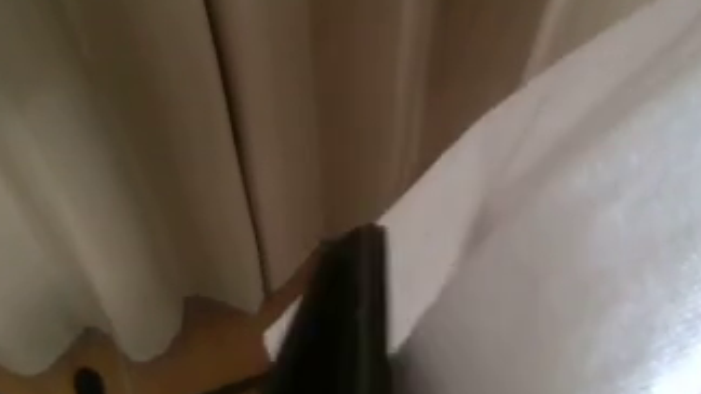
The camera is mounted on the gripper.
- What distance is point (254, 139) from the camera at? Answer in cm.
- 91 centimeters
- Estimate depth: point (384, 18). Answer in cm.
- 85 centimeters
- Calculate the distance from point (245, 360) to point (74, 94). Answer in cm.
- 61 centimeters
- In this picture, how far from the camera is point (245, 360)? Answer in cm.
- 123 centimeters
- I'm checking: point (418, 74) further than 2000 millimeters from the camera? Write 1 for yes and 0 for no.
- 0
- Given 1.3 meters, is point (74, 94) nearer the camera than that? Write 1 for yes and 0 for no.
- 1
